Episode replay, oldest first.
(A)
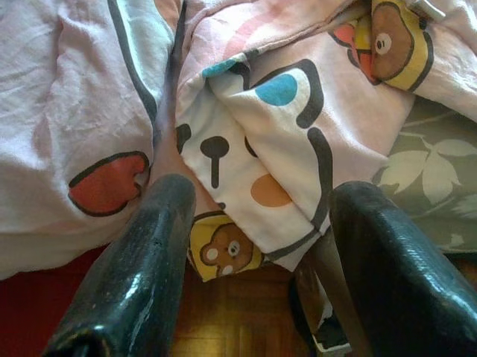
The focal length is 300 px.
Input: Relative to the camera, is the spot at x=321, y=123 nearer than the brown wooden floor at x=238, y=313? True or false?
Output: true
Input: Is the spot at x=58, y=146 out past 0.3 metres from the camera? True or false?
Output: false
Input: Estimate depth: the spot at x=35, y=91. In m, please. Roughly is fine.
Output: 0.19 metres
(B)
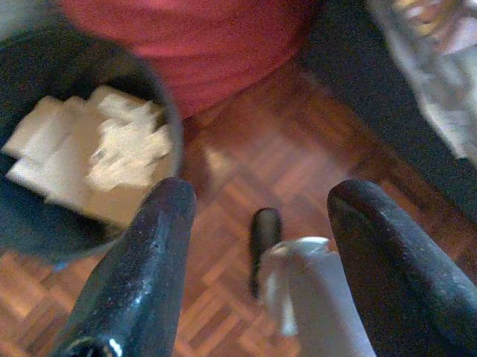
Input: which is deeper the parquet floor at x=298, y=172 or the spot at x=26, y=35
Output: the parquet floor at x=298, y=172
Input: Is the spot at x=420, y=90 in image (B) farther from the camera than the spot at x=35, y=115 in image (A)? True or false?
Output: true
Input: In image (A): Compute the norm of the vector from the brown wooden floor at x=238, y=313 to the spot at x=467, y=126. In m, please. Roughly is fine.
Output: 0.50 metres
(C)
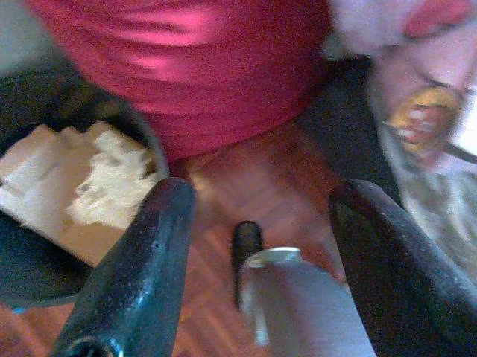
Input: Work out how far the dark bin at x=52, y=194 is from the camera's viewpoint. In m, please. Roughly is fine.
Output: 0.50 metres
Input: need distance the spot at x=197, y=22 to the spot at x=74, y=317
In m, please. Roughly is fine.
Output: 0.29 metres
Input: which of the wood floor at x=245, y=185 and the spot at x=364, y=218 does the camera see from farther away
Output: the wood floor at x=245, y=185
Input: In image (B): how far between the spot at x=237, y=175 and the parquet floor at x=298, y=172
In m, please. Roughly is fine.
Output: 0.13 metres
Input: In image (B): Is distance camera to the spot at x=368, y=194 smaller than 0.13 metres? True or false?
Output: true
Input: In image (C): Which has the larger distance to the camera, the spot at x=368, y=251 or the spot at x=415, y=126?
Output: the spot at x=415, y=126
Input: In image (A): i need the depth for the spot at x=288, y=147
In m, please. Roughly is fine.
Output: 0.20 metres
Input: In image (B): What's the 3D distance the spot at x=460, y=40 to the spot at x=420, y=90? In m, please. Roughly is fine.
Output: 0.14 metres
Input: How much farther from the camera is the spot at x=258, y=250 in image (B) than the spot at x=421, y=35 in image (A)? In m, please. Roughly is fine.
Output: 0.41 metres
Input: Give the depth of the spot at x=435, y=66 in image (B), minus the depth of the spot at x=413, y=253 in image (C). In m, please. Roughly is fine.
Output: 0.34 metres
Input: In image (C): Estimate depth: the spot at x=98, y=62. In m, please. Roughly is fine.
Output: 0.34 metres
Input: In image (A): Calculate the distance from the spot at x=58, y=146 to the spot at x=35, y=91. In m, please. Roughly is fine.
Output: 0.04 metres
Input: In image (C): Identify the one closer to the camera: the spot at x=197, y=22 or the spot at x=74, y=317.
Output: the spot at x=74, y=317
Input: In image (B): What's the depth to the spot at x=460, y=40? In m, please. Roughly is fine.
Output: 0.32 metres
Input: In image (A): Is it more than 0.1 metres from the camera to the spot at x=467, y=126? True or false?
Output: true
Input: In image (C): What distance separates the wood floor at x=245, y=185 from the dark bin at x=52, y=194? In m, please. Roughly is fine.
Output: 0.37 metres
